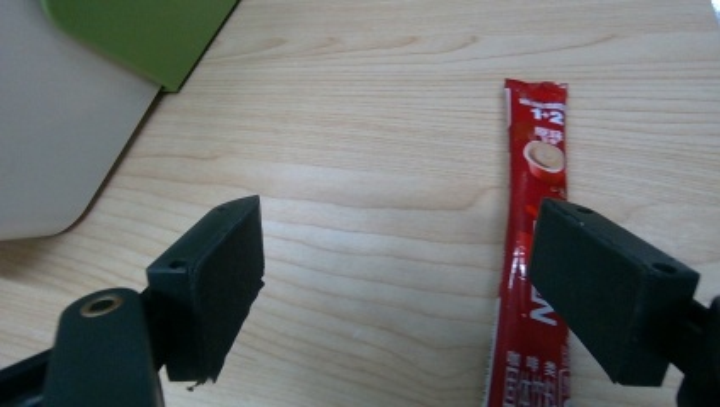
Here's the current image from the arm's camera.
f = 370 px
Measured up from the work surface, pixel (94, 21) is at 0.057 m.
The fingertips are 0.031 m off the work surface.
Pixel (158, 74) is 0.018 m above the work surface.
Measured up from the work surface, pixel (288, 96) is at 0.000 m.
